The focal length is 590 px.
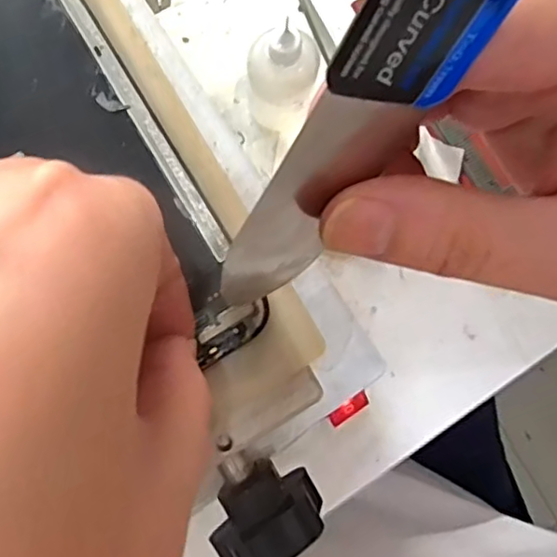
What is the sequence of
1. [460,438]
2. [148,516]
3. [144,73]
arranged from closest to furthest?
[148,516] → [144,73] → [460,438]

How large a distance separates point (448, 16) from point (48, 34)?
11.6 centimetres

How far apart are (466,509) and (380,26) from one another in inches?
12.56

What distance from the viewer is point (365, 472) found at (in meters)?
0.32

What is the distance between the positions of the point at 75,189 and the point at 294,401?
102 mm

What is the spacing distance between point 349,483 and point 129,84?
22.8 centimetres

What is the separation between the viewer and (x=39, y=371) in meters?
0.07

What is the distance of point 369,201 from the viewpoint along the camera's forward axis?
131 millimetres

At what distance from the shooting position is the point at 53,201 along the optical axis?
8.4 cm

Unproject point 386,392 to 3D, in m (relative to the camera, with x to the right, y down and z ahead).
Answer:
(0.052, 0.052, 0.332)

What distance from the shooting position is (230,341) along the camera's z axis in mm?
166

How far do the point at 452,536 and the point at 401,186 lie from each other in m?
0.27

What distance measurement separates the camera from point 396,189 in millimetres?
132

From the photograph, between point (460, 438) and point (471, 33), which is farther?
point (460, 438)

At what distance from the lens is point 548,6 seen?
11.6 centimetres

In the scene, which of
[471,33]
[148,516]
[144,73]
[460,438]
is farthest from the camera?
[460,438]

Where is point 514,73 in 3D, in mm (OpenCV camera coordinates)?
(48, -43, 122)

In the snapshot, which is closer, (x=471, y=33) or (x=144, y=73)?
(x=471, y=33)

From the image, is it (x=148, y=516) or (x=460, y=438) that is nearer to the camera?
(x=148, y=516)

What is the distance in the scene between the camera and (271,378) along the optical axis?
6.73 inches

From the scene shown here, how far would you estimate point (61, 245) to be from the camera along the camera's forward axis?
8.1 centimetres

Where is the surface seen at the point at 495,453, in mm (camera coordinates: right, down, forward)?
(187, 144, 605)
